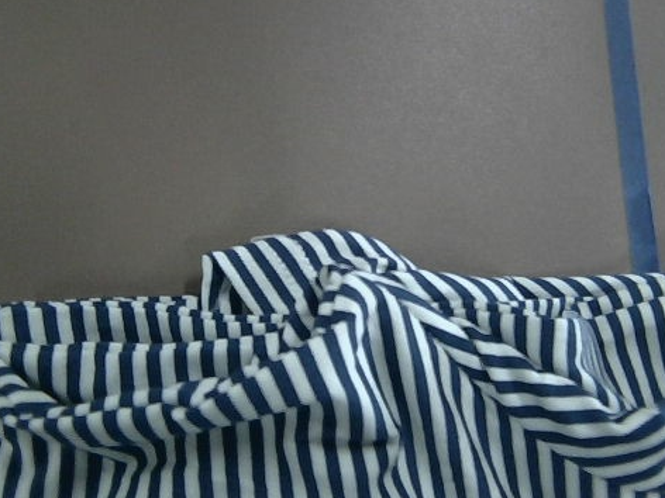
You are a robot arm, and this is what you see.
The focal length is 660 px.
How far does the camera sit from point [469, 17]? Answer in a sentence. -> I'd say 21.8 cm.
Please tell me the depth of point [151, 342] as seen from the camera. Tell me briefly. -> Around 17.4 cm.
Is point [389, 90] less than 10 cm from the camera? -> No
Tell me the distance from the viewpoint to point [465, 175]. Tell me briefly. -> Around 20.8 cm.
point [165, 397] further than 7 cm from cam -> Yes
depth of point [73, 429]
Tell me briefly. -> Close to 15.8 cm.
Can you tell how far point [76, 76] is from the camera? Tell me briefly. -> Maybe 19.2 cm.
Find the real distance, not the image one, between point [465, 175] and point [73, 429]. Tell me briefly. -> Estimated: 13.4 cm.
